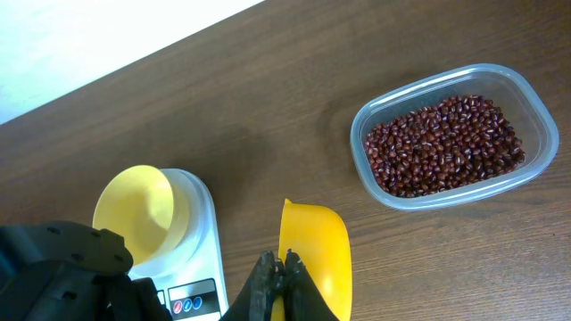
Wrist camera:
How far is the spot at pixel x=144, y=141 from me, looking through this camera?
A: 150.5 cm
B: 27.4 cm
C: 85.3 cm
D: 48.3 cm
D

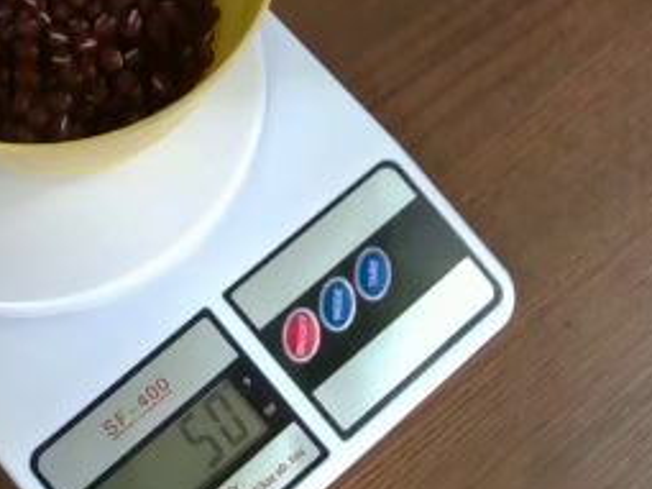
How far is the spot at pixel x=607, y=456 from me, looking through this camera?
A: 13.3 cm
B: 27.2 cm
B

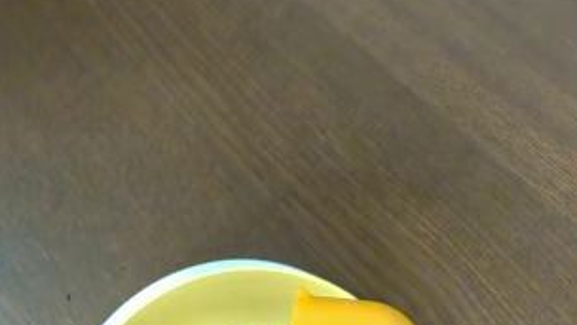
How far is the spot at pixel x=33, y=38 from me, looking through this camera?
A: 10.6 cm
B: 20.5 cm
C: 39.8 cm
C

